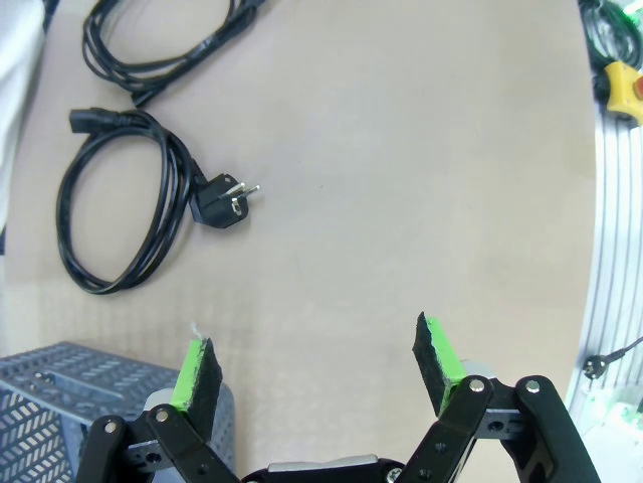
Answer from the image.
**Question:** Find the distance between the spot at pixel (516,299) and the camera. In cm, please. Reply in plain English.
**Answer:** In camera coordinates, the spot at pixel (516,299) has a depth of 27.5 centimeters.

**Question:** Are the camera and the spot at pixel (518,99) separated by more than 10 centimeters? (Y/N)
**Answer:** Y.

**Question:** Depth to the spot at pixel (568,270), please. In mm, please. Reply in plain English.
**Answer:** Measured from the camera, the spot at pixel (568,270) is 272 millimeters away.

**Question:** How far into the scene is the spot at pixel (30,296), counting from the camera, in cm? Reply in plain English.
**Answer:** The spot at pixel (30,296) appears at a camera distance of 29.4 centimeters.

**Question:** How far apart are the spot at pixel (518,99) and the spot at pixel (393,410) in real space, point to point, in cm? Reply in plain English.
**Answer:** The straight-line distance between the spot at pixel (518,99) and the spot at pixel (393,410) is 28.9 centimeters.

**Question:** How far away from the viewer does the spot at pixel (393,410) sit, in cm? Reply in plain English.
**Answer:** From the viewpoint of this photo, the spot at pixel (393,410) is 28.1 centimeters away.

